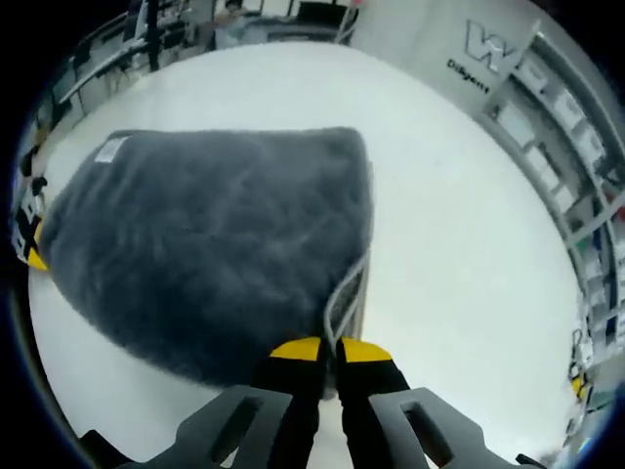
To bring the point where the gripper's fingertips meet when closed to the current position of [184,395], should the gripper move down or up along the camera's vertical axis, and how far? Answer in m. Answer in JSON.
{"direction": "down", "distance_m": 0.039}

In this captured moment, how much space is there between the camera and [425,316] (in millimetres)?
144

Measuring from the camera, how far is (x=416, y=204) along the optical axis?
0.195 m

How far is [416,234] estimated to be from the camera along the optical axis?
176 mm

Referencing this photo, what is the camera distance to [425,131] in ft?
0.960

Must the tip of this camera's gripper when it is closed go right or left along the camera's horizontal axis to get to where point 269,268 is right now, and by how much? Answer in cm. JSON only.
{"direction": "left", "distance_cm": 4.5}

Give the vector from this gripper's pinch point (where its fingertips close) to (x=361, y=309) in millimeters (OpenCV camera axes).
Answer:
(12, -12, 5)

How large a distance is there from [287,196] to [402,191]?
123 millimetres

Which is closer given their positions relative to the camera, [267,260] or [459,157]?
[267,260]

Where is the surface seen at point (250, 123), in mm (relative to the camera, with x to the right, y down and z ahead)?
(-86, -135, 193)

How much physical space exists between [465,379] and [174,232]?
255mm

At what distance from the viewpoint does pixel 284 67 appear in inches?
12.03

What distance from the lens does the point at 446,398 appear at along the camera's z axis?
11.5 cm

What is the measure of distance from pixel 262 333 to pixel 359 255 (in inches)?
3.13

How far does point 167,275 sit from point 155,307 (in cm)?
2.2

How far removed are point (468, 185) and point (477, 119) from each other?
5.491 feet

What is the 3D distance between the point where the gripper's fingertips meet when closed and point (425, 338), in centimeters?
6.7

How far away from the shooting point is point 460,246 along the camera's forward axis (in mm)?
188

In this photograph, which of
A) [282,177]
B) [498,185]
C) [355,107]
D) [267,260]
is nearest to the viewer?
[267,260]

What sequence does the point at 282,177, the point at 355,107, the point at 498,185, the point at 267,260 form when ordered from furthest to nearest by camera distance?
the point at 498,185 > the point at 355,107 > the point at 282,177 > the point at 267,260

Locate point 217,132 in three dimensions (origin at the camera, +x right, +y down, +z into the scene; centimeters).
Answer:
(-9.1, -9.3, 13.7)

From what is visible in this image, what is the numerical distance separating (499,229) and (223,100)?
44.1 cm

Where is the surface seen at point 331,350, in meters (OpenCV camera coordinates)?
(0.002, 0.055, 0.097)

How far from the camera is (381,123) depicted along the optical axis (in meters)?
0.257

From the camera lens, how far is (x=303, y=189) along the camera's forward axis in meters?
0.140

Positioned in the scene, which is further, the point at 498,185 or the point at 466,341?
the point at 498,185

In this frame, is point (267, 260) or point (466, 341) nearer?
point (267, 260)
